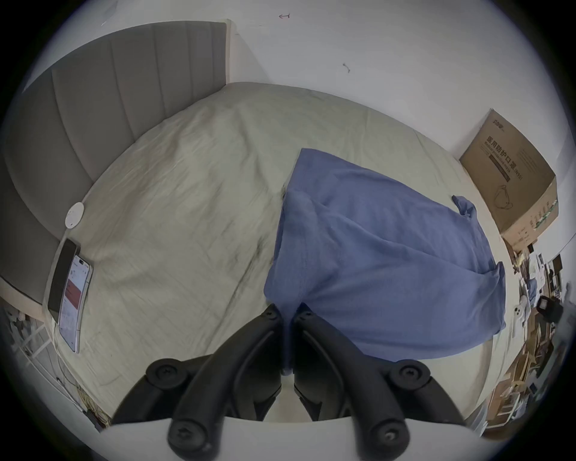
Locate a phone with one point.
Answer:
(70, 293)

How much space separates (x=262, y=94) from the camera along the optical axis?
20.20 inches

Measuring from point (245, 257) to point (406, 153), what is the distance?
0.55 meters

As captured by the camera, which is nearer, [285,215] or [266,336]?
[266,336]

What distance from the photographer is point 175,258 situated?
17.1cm

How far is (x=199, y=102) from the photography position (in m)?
0.45

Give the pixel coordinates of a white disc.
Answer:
(75, 216)

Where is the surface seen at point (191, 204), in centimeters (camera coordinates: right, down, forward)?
(-13.5, -3.8, 21.2)

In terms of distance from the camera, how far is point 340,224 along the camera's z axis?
21.6cm

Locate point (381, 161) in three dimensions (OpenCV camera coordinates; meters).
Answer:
(0.222, -0.166, 0.344)

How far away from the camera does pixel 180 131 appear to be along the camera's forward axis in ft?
1.04

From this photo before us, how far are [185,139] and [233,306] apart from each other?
0.36m

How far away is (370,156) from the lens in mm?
345

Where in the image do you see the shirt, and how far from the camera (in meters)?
(390, 266), 0.199 meters

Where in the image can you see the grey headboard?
[108,93]

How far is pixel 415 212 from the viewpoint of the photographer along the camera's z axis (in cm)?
26.3

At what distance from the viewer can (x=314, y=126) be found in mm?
380

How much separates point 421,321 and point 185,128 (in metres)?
0.60

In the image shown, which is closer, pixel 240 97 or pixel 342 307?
pixel 342 307

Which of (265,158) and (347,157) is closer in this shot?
(265,158)

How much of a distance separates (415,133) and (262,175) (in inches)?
34.34
